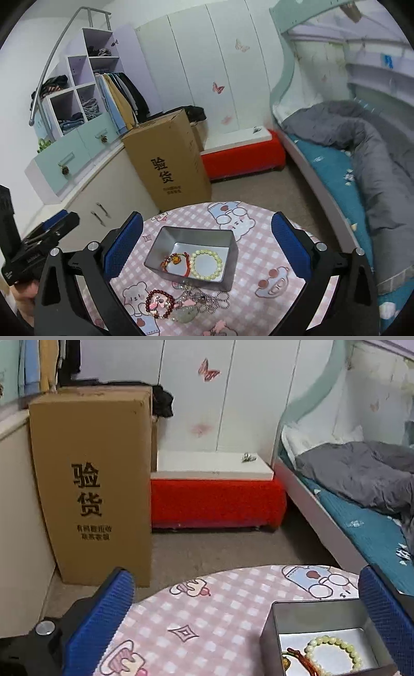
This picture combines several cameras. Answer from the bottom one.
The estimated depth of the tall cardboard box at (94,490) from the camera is 98.5 cm.
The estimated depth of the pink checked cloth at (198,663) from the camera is 27.3 cm.
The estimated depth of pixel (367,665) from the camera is 25.6 cm.
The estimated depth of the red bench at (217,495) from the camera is 147.3 cm.
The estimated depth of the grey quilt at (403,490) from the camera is 102.4 cm.
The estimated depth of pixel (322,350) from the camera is 144.6 cm.
